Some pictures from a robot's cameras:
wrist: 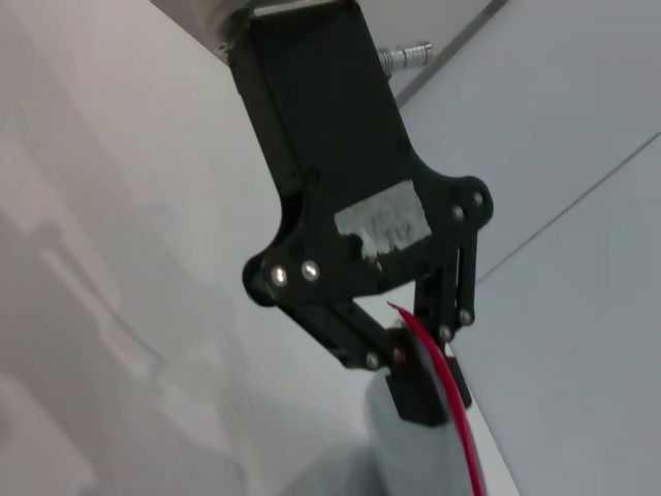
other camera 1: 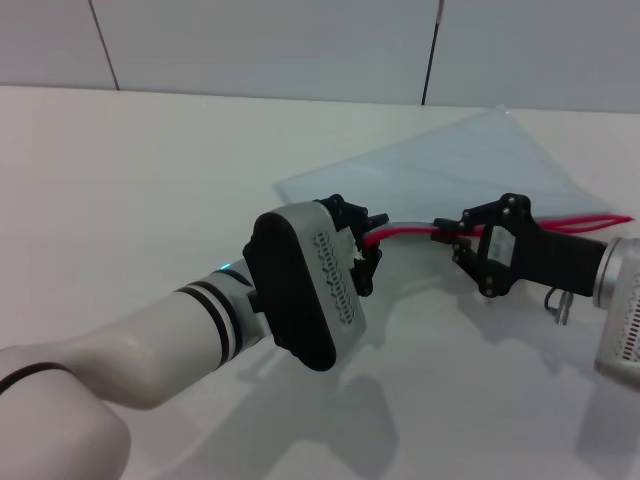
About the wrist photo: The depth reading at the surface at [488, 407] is 53 centimeters.
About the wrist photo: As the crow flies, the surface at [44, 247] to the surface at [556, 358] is 40 centimeters.
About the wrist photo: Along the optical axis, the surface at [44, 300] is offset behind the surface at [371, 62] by 4 centimeters.
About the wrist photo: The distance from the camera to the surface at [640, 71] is 55 centimeters.
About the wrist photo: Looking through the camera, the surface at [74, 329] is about 22 centimeters away.
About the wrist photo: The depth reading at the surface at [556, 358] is 51 centimeters.
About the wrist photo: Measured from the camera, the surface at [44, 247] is 24 centimeters away.
